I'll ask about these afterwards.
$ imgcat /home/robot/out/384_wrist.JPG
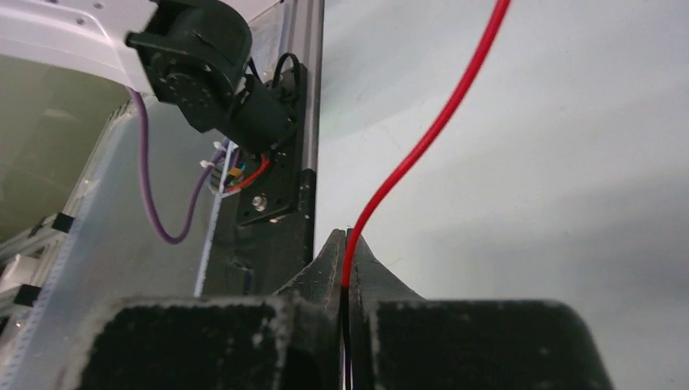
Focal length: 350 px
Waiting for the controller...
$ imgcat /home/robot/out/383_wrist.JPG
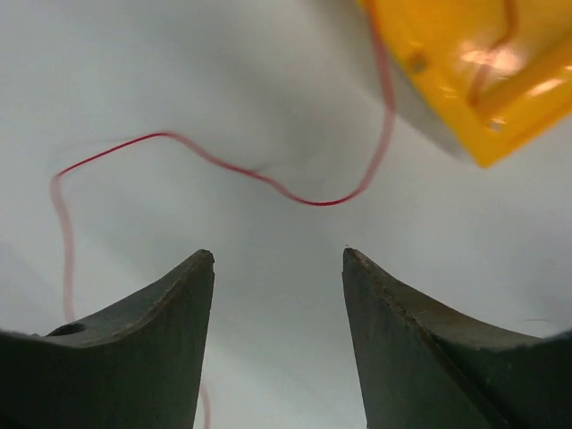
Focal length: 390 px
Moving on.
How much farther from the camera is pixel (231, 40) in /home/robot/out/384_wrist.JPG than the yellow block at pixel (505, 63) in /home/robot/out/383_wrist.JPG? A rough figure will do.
87mm
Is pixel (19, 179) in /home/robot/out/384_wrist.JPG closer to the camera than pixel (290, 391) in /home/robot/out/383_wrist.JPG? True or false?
false
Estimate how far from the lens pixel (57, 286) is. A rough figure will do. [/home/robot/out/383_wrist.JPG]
341mm
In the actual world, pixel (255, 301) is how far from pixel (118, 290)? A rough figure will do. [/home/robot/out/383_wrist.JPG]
125mm
